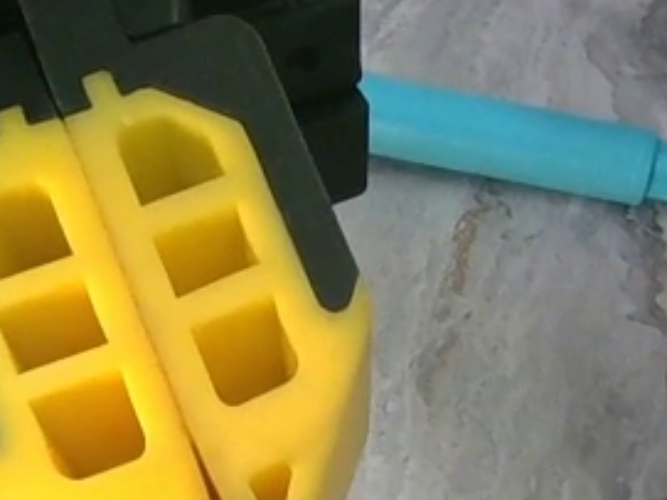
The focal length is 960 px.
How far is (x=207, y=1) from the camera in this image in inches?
5.95

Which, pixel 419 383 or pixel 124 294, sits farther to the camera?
pixel 419 383

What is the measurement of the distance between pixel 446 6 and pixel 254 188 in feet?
1.43

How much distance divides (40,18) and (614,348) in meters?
0.29

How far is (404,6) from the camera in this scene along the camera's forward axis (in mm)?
529

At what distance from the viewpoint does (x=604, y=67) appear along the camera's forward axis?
0.48 m

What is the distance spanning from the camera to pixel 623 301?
0.38m

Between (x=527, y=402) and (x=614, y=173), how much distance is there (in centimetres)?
10.8

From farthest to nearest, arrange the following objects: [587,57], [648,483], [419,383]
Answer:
[587,57] > [419,383] > [648,483]

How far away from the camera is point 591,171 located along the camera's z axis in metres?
0.40

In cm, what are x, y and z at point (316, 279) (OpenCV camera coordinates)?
(-0.2, 0.4, 11.1)

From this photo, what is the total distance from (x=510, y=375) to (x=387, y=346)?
0.160 feet

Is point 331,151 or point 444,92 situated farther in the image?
point 444,92

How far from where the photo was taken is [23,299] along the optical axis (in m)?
0.11

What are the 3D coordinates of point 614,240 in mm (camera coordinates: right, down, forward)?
(118, -4, 405)

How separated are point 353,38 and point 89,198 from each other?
6.4 centimetres

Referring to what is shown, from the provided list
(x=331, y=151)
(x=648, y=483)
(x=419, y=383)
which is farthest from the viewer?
(x=419, y=383)

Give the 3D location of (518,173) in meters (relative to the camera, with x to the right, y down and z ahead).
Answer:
(0.078, -0.032, 0.413)

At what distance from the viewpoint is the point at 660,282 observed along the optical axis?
0.39 m

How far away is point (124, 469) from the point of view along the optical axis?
0.10 m

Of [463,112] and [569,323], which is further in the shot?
[463,112]

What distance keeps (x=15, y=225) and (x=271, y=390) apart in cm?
3.6

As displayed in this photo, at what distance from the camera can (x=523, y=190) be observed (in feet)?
1.40
